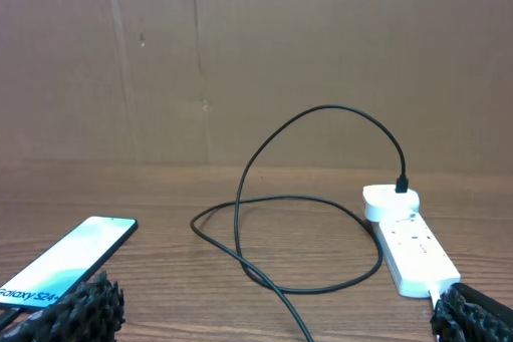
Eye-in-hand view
how far till the fingertips are even with the phone
Round it. Don't use digits. Answer: Twenty-two centimetres.
Please say if the phone is on the left or right of the tool. Answer: Left.
